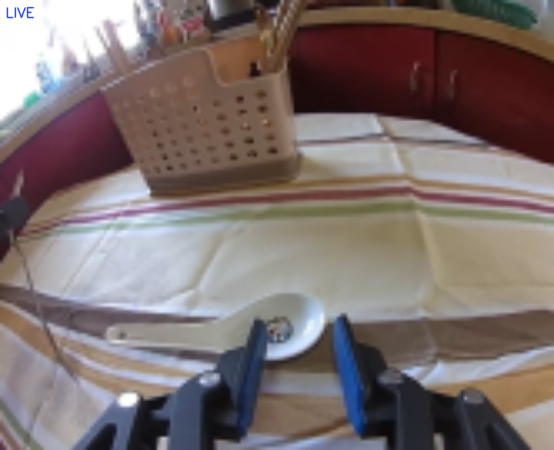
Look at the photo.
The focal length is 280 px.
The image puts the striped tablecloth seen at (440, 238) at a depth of 174 millimeters.
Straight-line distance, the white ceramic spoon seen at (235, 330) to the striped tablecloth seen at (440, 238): 156 millimeters.
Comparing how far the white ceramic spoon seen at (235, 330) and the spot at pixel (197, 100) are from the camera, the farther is the spot at pixel (197, 100).
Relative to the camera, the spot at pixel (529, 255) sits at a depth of 143 millimeters.
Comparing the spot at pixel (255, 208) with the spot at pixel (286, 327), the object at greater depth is the spot at pixel (255, 208).
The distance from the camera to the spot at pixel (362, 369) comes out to 76 millimeters.
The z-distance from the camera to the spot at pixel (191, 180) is 276 millimeters.
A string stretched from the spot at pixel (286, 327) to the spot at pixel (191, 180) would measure 192 millimeters.
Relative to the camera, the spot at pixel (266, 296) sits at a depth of 161 millimeters.
